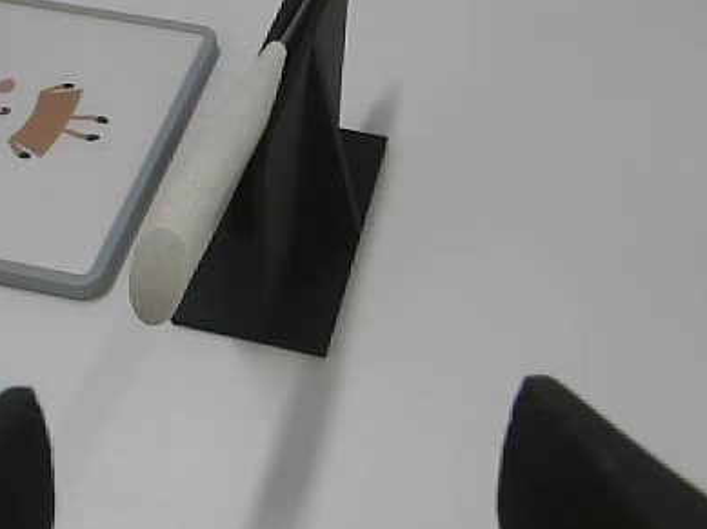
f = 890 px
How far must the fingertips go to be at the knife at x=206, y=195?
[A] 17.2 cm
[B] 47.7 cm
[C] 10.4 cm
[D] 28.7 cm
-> [A] 17.2 cm
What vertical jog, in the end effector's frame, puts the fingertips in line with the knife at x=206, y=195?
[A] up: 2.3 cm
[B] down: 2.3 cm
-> [B] down: 2.3 cm
